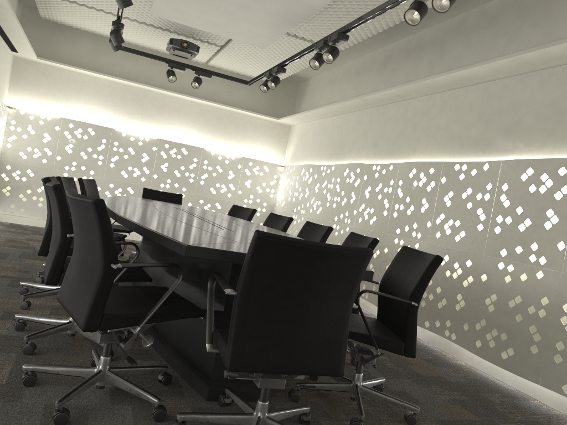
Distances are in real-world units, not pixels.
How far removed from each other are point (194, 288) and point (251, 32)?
246cm

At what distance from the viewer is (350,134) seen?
5527mm

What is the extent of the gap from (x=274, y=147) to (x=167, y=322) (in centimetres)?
510

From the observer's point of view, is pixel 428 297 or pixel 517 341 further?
pixel 428 297

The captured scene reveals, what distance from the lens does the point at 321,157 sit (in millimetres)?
6147

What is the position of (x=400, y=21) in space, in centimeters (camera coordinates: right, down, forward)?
(96, -157, 402)

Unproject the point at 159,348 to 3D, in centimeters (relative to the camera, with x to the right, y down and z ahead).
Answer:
(-61, 68, 244)

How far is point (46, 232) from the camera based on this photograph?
9.08 feet

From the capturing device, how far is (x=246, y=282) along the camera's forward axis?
152cm

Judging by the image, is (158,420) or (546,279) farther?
(546,279)

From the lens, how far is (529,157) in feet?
10.4

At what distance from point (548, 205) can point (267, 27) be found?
7.65 feet

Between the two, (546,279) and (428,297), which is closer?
(546,279)

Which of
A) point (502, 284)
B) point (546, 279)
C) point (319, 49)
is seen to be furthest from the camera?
point (319, 49)

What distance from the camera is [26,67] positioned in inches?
238

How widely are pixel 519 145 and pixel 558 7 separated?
0.91 meters

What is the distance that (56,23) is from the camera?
6.12 meters

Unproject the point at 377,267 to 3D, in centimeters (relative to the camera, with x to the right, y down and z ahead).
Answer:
(85, 50, 447)

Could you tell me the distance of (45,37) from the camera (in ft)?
20.0

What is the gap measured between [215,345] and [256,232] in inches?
29.5

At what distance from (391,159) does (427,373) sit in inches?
89.2

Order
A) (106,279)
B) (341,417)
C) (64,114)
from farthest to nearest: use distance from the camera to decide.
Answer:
(64,114) > (341,417) > (106,279)

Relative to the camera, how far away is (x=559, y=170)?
2875 millimetres
